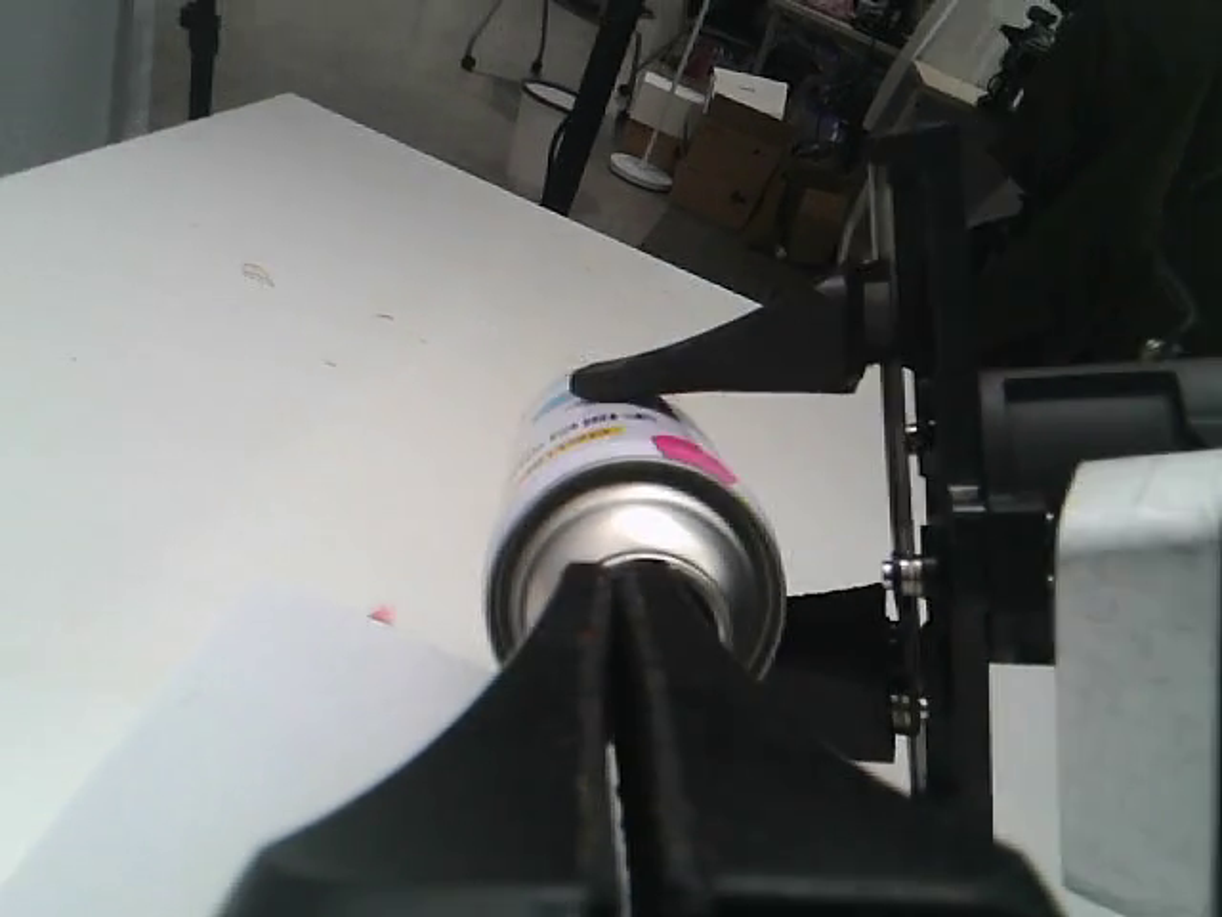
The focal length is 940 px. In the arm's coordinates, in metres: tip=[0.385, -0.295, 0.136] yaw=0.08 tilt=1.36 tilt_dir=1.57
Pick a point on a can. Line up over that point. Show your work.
Can: pixel (613, 482)
Spot straight below the gripper: below the picture
Offset right in the picture ≈ -0.001 m
Offset up in the picture ≈ 0.037 m
Picture right, in the arm's axes = (cos(yaw), sin(yaw)) = (cos(0.08), sin(0.08)) = (0.997, 0.080)
Picture up, in the arm's axes = (-sin(yaw), cos(yaw)) = (-0.080, 0.997)
Move = offset right × picture right + offset up × picture up = -0.001 × (0.997, 0.080) + 0.037 × (-0.080, 0.997) = (-0.004, 0.037) m
Goal = tip + move = (0.385, -0.295) + (-0.004, 0.037) = (0.381, -0.258) m
Distance to move = √((-0.004)² + 0.037²) = 0.037 m
Lined up before moving (within 0.02 m)? 0.037 ≥ 0.02, so no
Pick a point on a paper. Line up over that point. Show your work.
Paper: pixel (308, 702)
Spot straight below the gripper: below the picture
Offset right in the picture ≈ -0.033 m
Offset up in the picture ≈ 0.118 m
Picture right, in the arm's axes = (cos(yaw), sin(yaw)) = (cos(0.08), sin(0.08)) = (0.997, 0.080)
Picture up, in the arm's axes = (-sin(yaw), cos(yaw)) = (-0.080, 0.997)
Move = offset right × picture right + offset up × picture up = -0.033 × (0.997, 0.080) + 0.118 × (-0.080, 0.997) = (-0.042, 0.115) m
Goal = tip + move = (0.385, -0.295) + (-0.042, 0.115) = (0.343, -0.180) m
Distance to move = √((-0.042)² + 0.115²) = 0.122 m
Lined up before moving (within 0.02 m)? 0.122 ≥ 0.02, so no
